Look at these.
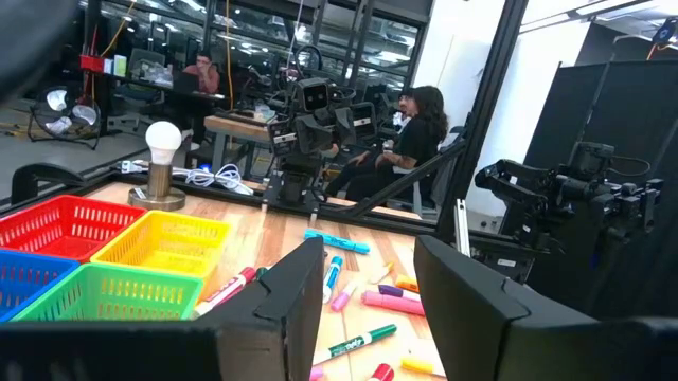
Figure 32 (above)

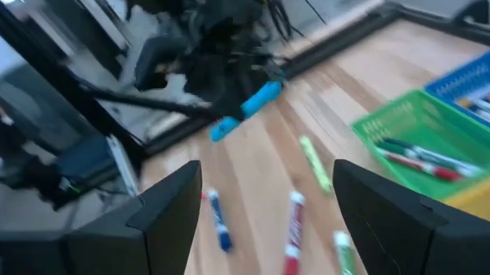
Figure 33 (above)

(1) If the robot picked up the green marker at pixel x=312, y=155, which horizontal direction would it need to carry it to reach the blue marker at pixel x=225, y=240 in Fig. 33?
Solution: left
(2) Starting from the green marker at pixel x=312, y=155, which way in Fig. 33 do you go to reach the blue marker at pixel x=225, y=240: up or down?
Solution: down
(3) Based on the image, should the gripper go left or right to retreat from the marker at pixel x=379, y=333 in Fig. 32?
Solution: left
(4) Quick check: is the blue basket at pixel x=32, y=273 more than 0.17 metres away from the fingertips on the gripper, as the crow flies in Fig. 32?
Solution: yes
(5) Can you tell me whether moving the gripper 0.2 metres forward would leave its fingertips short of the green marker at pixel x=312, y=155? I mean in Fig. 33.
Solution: yes
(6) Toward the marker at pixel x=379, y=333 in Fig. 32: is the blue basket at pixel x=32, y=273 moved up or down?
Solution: down
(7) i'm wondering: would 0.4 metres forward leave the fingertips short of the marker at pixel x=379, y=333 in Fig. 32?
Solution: no
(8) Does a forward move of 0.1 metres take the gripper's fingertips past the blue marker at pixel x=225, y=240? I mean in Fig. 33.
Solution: no
